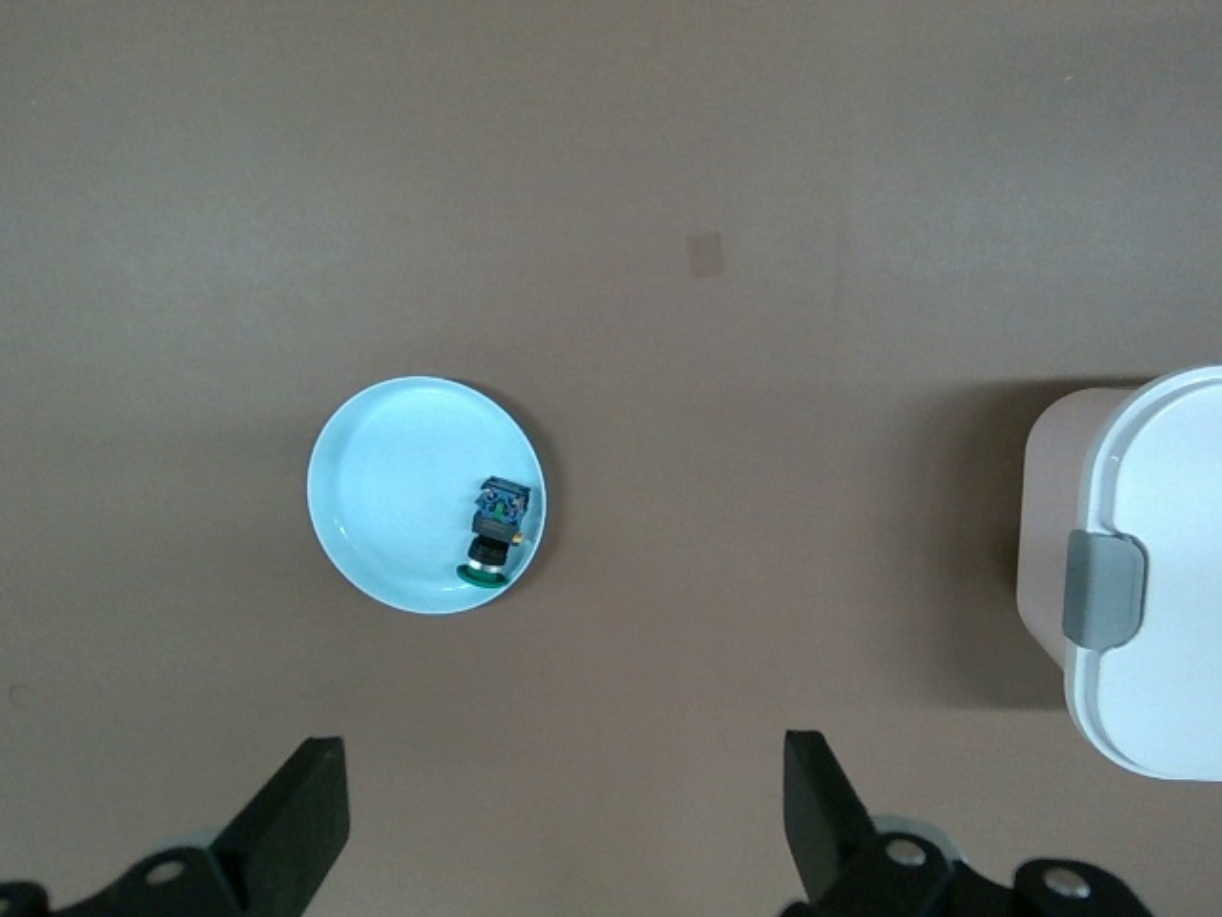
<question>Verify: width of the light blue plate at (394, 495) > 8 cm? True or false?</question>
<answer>true</answer>
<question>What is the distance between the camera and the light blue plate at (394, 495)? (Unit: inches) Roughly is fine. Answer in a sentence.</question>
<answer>The estimated depth of the light blue plate at (394, 495) from the camera is 23 in.</answer>
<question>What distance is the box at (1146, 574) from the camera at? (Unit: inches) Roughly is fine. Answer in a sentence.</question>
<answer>Relative to the camera, the box at (1146, 574) sits at a depth of 16 in.</answer>
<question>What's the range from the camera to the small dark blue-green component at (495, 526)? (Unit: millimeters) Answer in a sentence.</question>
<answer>Measured from the camera, the small dark blue-green component at (495, 526) is 548 mm away.</answer>
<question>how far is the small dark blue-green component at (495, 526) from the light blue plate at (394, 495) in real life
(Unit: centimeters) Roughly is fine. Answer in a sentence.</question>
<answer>distance from the light blue plate at (394, 495) to the small dark blue-green component at (495, 526) is roughly 9 cm</answer>
